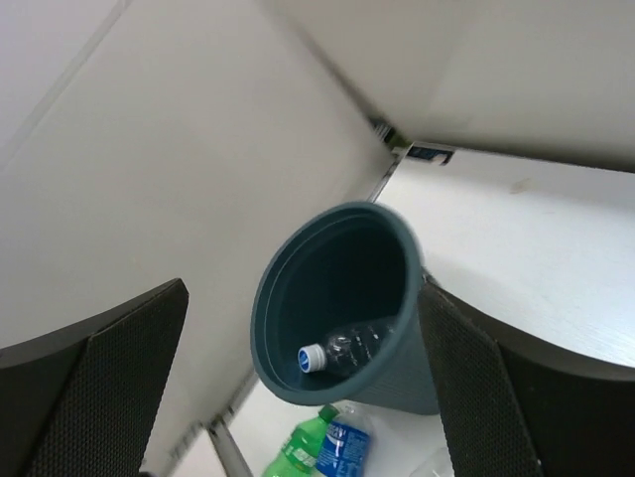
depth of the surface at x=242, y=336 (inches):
32.8
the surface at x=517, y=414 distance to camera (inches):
3.0
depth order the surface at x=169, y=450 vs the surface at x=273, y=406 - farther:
surface at x=169, y=450
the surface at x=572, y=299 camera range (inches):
18.9
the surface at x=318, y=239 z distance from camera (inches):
20.0
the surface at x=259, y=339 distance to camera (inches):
18.3
